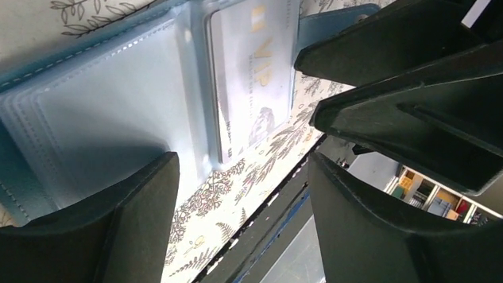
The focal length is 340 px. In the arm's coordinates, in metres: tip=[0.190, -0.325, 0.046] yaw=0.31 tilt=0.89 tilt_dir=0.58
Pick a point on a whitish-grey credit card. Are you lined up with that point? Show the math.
Whitish-grey credit card: pixel (251, 29)
Where the gripper would land, going straight down: (206, 131)
Gap right in the picture ≈ 0.027 m
Gap up in the picture ≈ 0.044 m
Picture right, in the arm's axes = (cos(yaw), sin(yaw)) = (cos(0.31), sin(0.31)) = (0.952, 0.305)
Picture up, in the arm's axes = (-sin(yaw), cos(yaw)) = (-0.305, 0.952)
Move = gap right × picture right + gap up × picture up = 0.027 × (0.952, 0.305) + 0.044 × (-0.305, 0.952) = (0.012, 0.050) m
New position = tip + move = (0.190, -0.325) + (0.012, 0.050) = (0.202, -0.275) m
Length of the move = √(0.012² + 0.050²) = 0.051 m
Lined up (within 0.02 m)? 0.051 ≥ 0.02, so no
